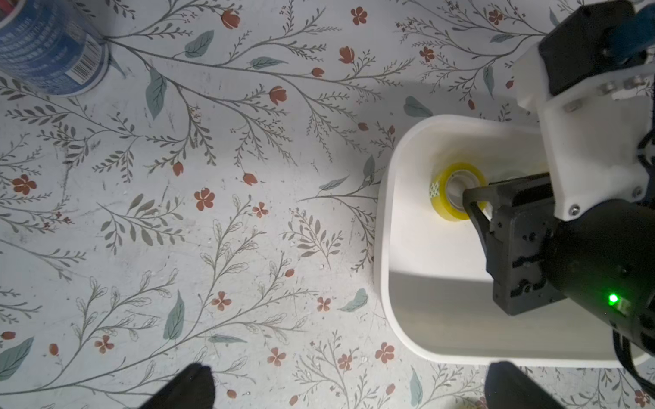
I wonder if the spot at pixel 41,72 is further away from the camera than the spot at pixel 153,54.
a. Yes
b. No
b
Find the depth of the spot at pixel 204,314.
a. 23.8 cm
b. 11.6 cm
a
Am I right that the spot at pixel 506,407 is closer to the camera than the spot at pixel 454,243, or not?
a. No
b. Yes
b
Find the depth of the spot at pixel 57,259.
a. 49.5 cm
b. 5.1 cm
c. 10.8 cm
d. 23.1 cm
d
